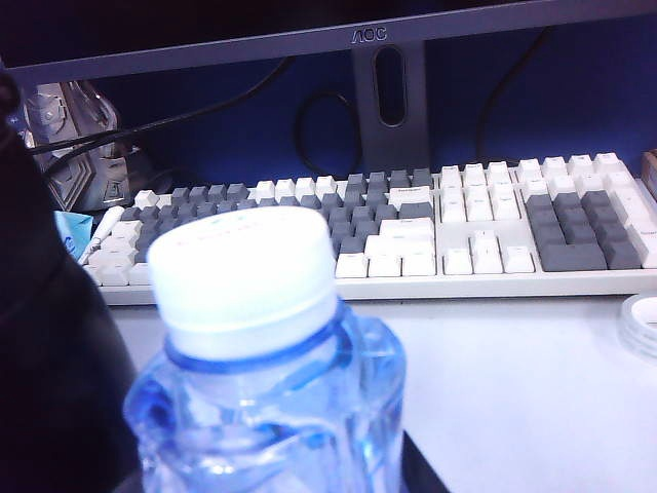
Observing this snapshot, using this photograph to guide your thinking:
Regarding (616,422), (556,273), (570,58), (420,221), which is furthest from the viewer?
(570,58)

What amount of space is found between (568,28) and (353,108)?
7.93 inches

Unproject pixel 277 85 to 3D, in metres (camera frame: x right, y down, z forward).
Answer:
(-0.059, -0.165, 0.486)

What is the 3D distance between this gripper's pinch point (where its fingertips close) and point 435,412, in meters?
0.184

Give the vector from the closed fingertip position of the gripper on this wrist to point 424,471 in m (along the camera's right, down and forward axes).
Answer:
(0.025, 0.003, -0.013)

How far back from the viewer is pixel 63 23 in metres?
0.362

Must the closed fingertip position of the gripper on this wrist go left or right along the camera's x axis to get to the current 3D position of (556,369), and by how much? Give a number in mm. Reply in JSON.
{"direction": "right", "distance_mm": 137}

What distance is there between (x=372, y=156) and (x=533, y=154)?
15.9 cm

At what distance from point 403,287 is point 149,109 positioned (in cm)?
36.6

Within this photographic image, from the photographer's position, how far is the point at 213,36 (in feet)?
1.121

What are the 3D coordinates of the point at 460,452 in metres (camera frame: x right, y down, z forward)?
(0.063, 0.104, 0.236)

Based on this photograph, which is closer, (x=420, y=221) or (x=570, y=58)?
(x=420, y=221)

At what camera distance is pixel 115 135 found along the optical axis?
461mm

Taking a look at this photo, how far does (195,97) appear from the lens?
500 mm

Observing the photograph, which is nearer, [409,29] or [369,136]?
[409,29]

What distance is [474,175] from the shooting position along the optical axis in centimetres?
38.3

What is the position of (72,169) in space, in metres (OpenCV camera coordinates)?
(-0.264, -0.076, 0.472)

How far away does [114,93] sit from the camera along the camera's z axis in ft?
1.599

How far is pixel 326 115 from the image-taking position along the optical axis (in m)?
0.494

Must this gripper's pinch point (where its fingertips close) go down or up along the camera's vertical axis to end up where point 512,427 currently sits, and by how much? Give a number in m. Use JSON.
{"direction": "down", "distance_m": 0.058}

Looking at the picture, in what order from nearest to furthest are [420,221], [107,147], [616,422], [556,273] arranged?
[616,422]
[556,273]
[420,221]
[107,147]

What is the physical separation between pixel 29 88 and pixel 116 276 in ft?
0.716

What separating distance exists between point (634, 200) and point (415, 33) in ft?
0.625

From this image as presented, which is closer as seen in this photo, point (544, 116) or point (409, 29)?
point (409, 29)

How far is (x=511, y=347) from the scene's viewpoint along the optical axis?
0.291 metres

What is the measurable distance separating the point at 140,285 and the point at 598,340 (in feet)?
1.067

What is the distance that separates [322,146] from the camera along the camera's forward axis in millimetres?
513
